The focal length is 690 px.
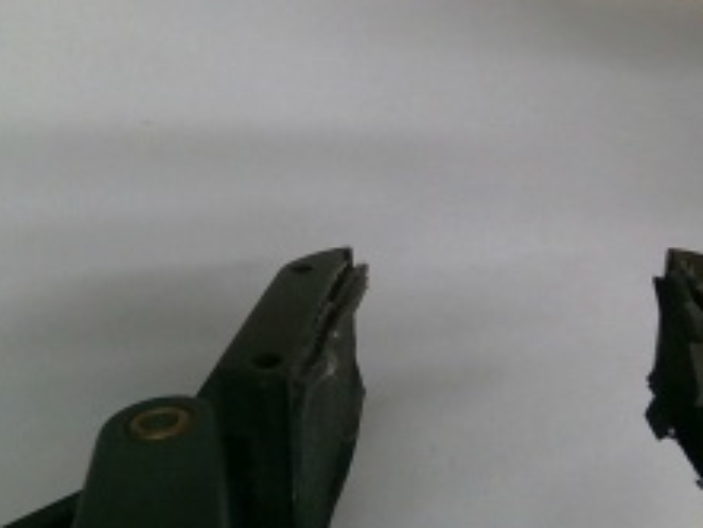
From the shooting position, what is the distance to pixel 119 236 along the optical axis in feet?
0.449

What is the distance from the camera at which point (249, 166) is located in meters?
0.151

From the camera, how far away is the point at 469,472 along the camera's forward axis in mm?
140

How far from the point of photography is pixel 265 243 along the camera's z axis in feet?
0.476

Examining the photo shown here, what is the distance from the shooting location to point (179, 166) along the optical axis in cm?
14.6

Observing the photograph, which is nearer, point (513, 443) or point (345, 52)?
point (513, 443)

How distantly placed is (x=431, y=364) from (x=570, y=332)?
3.8 centimetres

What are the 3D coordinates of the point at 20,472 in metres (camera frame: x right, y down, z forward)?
(-0.052, 0.033, 0.118)

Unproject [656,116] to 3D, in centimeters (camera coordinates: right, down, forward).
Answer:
(9.3, -4.5, 19.9)

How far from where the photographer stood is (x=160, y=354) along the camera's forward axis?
131mm

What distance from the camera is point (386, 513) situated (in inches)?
5.19

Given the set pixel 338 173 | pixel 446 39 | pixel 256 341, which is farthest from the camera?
pixel 446 39

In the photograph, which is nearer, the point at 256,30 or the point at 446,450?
the point at 446,450

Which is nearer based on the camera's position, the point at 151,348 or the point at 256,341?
the point at 256,341

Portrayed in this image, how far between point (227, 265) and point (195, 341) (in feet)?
0.055

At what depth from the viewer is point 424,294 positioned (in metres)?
0.152

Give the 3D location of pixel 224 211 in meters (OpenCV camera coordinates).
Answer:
(-0.025, -0.011, 0.145)

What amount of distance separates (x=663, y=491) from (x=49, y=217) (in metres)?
0.142

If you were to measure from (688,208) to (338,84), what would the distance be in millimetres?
106

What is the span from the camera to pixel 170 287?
0.447ft

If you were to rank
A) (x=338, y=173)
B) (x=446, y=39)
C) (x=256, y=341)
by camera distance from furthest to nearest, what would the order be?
(x=446, y=39) → (x=338, y=173) → (x=256, y=341)

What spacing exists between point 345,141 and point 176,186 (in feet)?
0.128

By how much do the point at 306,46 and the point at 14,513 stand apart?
0.368 feet
